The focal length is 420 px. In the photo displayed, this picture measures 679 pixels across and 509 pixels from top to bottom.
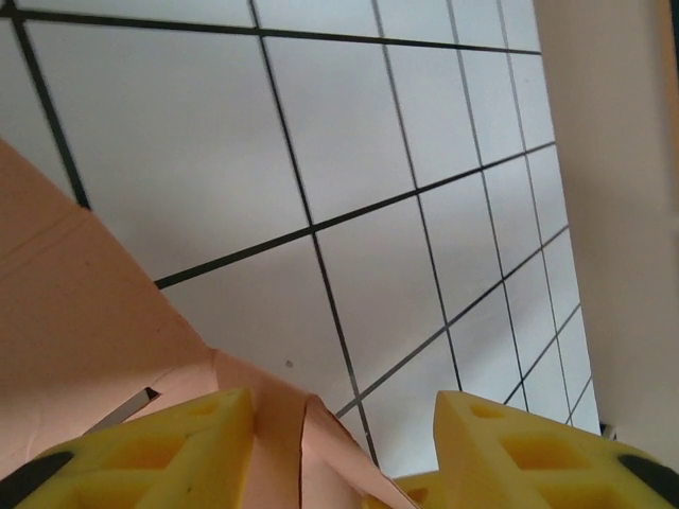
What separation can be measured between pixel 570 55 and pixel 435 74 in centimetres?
28.7

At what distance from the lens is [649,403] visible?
54.8cm

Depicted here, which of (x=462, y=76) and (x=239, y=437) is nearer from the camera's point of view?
(x=239, y=437)

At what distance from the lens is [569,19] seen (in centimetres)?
48.3

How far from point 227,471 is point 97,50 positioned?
6.08 inches

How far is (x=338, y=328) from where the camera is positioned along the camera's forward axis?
0.759 feet

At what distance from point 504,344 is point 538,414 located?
0.345 feet

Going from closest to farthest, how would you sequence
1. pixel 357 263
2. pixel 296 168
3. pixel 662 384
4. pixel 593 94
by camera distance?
pixel 296 168 → pixel 357 263 → pixel 593 94 → pixel 662 384

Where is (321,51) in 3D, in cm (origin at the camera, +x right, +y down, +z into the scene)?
(-0.9, -11.4, 23.2)

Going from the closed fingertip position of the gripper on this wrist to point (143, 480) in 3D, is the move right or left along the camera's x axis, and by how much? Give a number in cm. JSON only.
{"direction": "left", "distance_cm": 2.9}

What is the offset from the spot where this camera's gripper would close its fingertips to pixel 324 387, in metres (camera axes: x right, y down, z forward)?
(-0.008, 0.035, 0.128)

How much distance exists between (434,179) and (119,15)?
214mm

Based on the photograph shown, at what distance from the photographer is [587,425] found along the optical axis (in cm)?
52.1

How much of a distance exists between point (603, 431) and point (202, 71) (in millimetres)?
682

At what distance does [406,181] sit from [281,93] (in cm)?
10.7

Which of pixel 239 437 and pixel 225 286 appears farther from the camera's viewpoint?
pixel 225 286

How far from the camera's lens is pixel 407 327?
0.274 m

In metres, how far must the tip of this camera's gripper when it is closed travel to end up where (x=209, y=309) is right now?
0.102

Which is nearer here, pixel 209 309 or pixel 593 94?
pixel 209 309

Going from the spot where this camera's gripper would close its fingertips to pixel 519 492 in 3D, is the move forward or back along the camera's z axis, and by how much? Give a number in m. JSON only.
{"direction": "back", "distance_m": 0.038}

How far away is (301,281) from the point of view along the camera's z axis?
21.5 centimetres

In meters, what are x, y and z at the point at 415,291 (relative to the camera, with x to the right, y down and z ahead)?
(0.052, 0.023, 0.282)

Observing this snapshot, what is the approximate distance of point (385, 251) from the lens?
0.262 meters

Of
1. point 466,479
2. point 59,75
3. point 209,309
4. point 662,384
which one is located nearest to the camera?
point 466,479

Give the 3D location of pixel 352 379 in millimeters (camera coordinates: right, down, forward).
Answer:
(9, 69, 237)

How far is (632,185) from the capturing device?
49.0cm

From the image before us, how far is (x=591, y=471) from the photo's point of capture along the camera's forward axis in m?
0.060
